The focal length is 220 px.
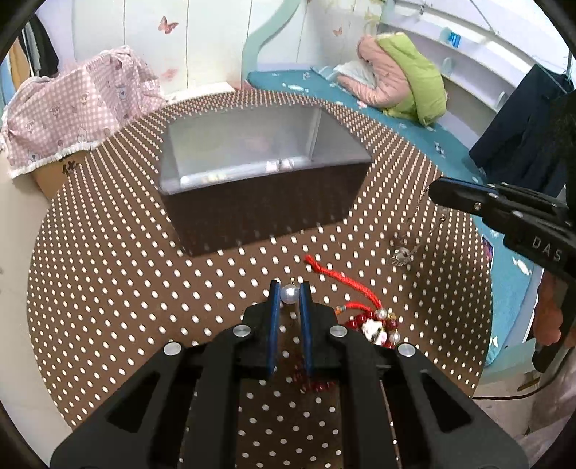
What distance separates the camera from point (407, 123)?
105.7cm

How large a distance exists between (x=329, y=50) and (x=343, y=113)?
1.527 meters

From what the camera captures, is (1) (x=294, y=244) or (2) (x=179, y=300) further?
(1) (x=294, y=244)

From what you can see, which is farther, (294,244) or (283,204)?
(294,244)

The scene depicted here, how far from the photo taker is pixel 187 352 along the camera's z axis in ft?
0.220

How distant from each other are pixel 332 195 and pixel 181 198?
0.102 meters

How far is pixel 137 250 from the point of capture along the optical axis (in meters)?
0.152

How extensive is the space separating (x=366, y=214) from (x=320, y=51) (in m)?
1.716

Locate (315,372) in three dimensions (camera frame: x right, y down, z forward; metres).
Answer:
(0.009, 0.048, 0.067)

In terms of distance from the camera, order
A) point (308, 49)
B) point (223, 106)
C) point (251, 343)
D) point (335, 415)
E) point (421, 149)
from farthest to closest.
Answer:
point (308, 49)
point (421, 149)
point (223, 106)
point (335, 415)
point (251, 343)

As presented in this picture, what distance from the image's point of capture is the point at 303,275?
0.526 ft

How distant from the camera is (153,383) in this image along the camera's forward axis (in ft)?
0.164

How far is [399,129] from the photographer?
3.210ft

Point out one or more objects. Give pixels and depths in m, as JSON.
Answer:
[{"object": "pearl", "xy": [290, 294], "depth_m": 0.128}]

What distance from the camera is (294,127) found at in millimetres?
199

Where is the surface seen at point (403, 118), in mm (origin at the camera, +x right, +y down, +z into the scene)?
(692, -694, 1079)

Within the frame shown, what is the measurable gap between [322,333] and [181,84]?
1.570 metres

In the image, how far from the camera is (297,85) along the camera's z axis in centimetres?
112.9
